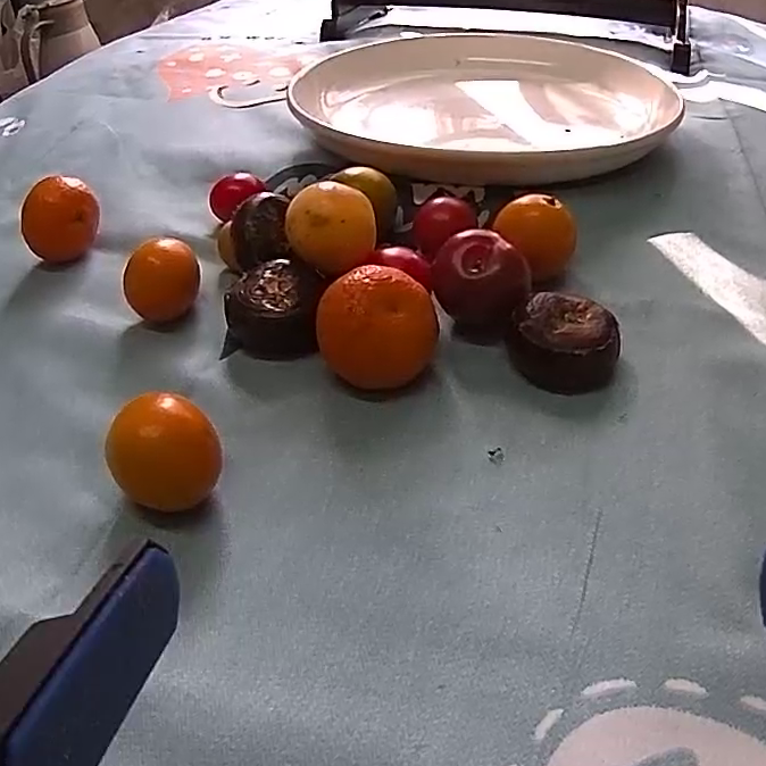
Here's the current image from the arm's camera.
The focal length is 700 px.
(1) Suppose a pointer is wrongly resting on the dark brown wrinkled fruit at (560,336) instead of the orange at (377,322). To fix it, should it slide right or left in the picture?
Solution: left
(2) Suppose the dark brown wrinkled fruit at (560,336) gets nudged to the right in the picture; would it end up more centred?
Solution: no
